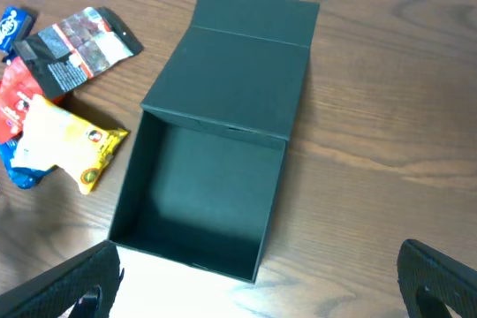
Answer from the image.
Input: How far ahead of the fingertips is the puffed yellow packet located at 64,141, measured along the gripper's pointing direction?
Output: ~31.2 cm.
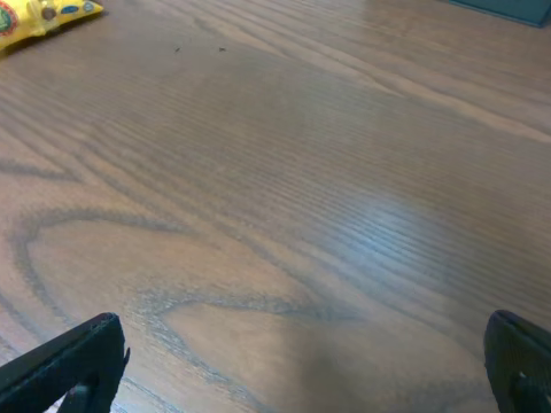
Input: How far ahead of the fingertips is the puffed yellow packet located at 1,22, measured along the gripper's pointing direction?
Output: ~24.7 cm.
